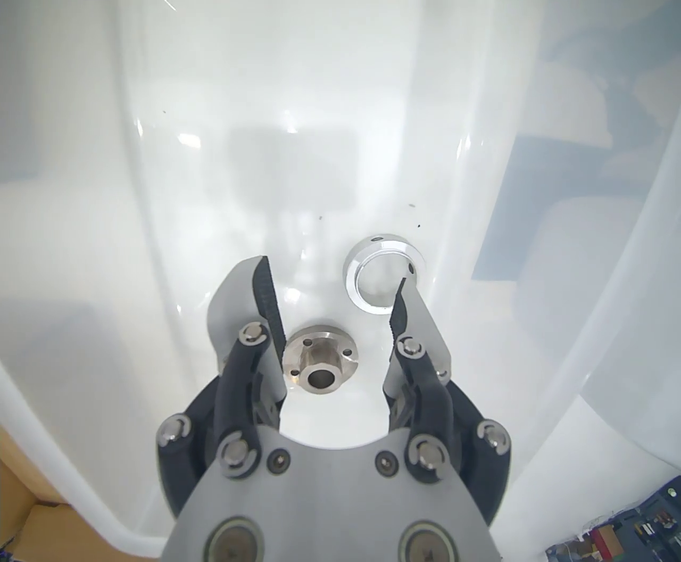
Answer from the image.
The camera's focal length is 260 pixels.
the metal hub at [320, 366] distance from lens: 0.165 meters
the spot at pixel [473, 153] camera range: 0.137 meters
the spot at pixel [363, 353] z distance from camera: 0.193 meters
